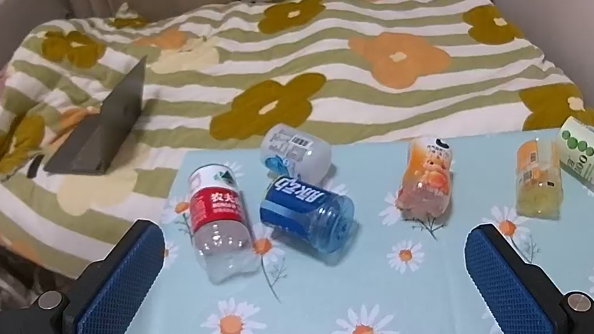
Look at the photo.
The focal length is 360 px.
nearest to cam (the bed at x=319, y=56|the orange bear cup at x=427, y=182): The orange bear cup.
est. length of the orange bear cup at x=427, y=182: 4 in.
straight-line distance the blue-label cup at x=308, y=216 to the yellow cup at x=540, y=179: 10 in.
true distance the half-open laptop at x=104, y=127 to the red-label cup at x=219, y=225: 21 in.
